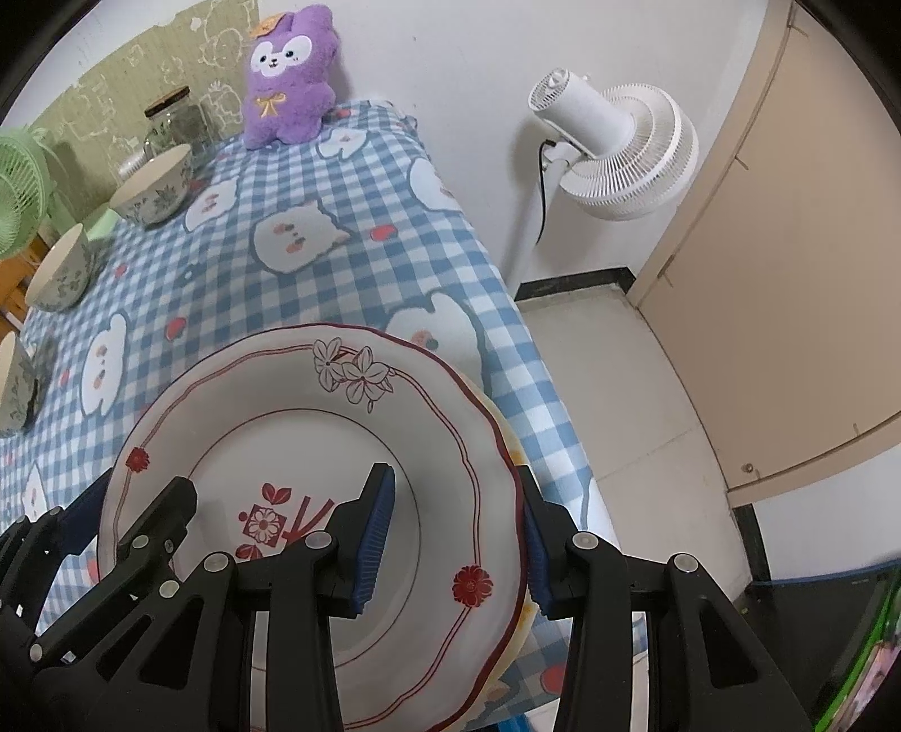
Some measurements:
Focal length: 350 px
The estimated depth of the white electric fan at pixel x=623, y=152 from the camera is 403 mm.
